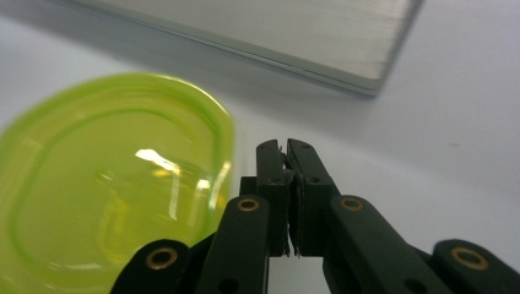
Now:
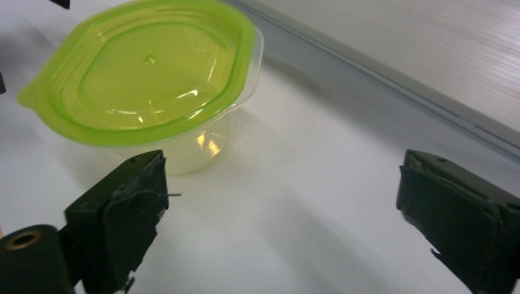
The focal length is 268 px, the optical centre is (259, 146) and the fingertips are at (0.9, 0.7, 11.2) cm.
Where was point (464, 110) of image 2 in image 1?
[296, 61]
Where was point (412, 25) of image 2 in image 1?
out of view
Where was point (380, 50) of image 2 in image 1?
[223, 26]
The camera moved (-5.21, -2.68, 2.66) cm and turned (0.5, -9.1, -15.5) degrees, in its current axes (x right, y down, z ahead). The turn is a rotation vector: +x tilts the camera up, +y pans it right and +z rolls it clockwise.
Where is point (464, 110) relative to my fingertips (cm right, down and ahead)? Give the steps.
Match in image 1: (296, 61)
Lens distortion: small
Corrected for the turn = (296, 61) rotated by (-0.5, 9.1, 15.5) degrees = (362, 79)
Shift in x = 362 − 464 = -102 px
Pixels from centre = 362 − 259 = 103 px
Depth = (focal length × move right − pixels from centre × move ahead) ÷ shift = (268 × (-5.21) − 103 × 2.66) ÷ (-102) = (-1396.28 − 273.98) ÷ (-102) = -1670.26 ÷ (-102) = 16.4 cm
Right of the camera ≈ 12.7 cm
Down from the camera ≈ -2.2 cm
From the fingertips = (right, down, depth) − fingertips = (12.7, -2.2, 16.4) − (0.9, 0.7, 11.2) = (11.8, -2.9, 5.2) cm
Between the fingers? no
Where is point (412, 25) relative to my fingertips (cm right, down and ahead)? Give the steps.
Match in image 1: out of view, so can't triangulate
Depth ≈ 19.9 cm
Right of the camera ≈ 11.5 cm
Down from the camera ≈ -9.2 cm
From the fingertips = (right, down, depth) − fingertips = (11.5, -9.2, 19.9) − (0.9, 0.7, 11.2) = (10.6, -9.9, 8.7) cm
Between the fingers? no
